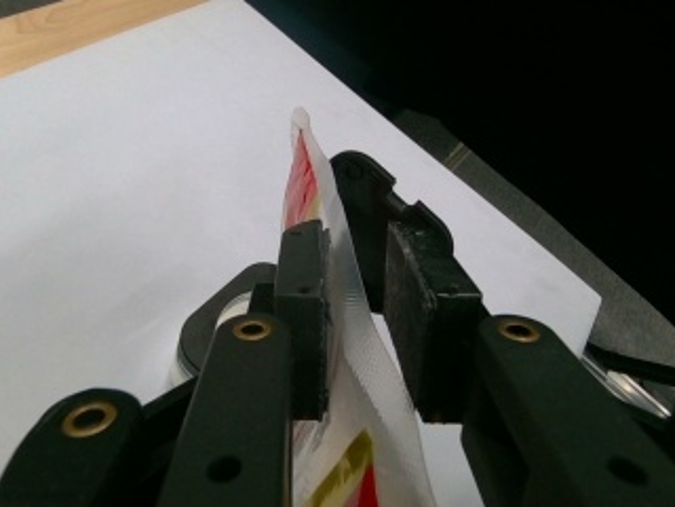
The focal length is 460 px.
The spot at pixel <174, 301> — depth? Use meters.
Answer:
It's roughly 0.304 m from the lens.
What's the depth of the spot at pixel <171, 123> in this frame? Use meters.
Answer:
Maybe 0.373 m.
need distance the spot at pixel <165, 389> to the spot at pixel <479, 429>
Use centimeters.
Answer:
24.4 cm
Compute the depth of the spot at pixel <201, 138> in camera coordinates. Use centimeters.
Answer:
About 37.7 cm from the camera.
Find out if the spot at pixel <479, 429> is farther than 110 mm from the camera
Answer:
No
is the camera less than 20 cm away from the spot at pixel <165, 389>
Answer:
No
